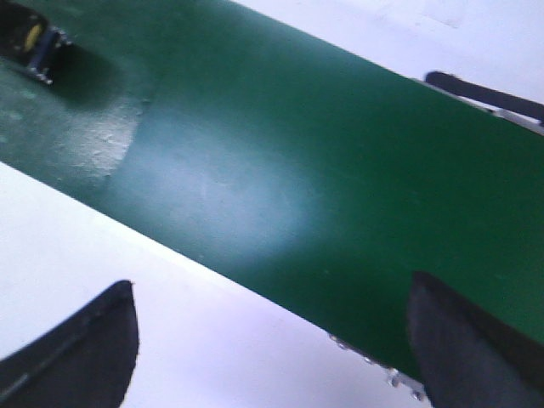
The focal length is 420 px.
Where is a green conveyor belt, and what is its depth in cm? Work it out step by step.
Pixel: (297, 167)
Edges: (237, 281), (338, 49)
Apparent size = √((338 - 237)² + (281 - 49)²) = 253 px
Actual size ≈ 14.5 cm
Depth = focal length · actual size / apparent size = 420 · 14.5 / 253 = 24.1 cm
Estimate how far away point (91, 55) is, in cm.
25.0
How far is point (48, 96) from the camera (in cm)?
24.7
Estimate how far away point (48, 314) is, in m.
0.30
